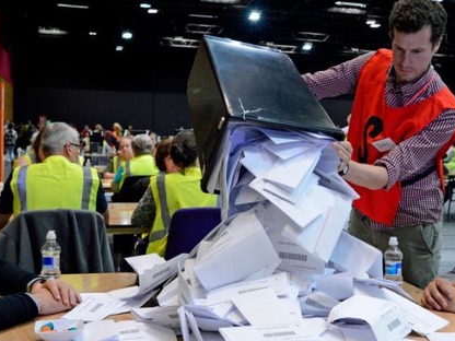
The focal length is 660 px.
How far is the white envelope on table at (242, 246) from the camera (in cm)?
172.9
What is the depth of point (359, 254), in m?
1.955
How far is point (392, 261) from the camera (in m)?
2.555
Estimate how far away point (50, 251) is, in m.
2.531
